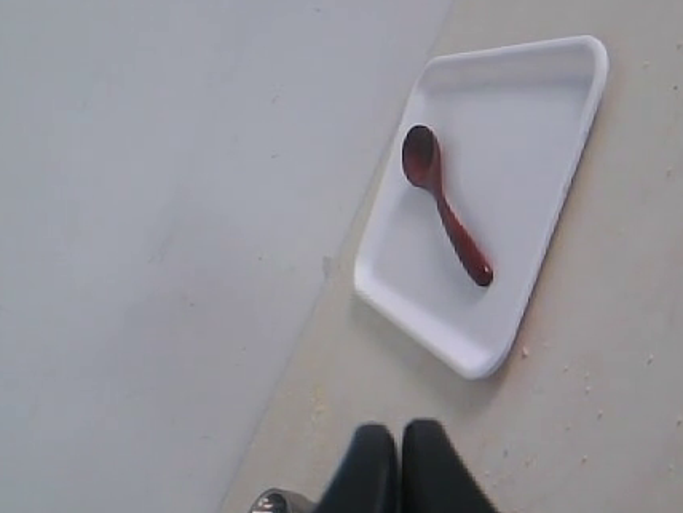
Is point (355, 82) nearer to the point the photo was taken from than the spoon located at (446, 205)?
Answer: No
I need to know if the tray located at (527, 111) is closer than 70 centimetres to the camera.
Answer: Yes
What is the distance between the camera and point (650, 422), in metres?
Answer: I'd say 0.310 metres.
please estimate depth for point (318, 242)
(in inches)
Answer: Estimated at 28.3 inches.
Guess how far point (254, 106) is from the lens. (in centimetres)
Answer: That's 65.2 centimetres.
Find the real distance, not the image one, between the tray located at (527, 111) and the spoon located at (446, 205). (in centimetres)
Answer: Approximately 8.6 centimetres.
